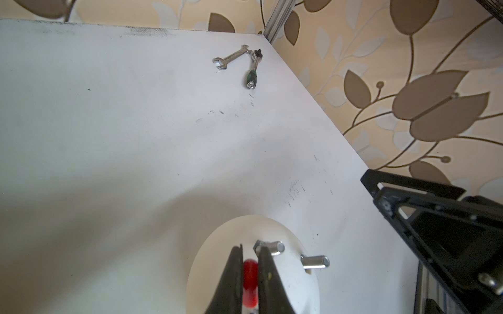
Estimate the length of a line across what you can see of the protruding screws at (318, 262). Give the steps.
Physical size ≈ 2.1 cm
Opposite edges: (301, 262), (329, 262)
Size in the image = 329 − 301 = 28 px
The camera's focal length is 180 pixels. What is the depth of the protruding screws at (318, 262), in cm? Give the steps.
Distance = focal length × physical size ÷ size in the image = 180 × 2.1 ÷ 28 = 13.5 cm
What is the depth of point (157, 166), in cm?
23.4
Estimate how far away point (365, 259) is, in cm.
32.8
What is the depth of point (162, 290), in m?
0.18
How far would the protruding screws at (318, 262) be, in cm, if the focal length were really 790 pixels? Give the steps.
Distance = focal length × physical size ÷ size in the image = 790 × 2.1 ÷ 28 = 59.2 cm
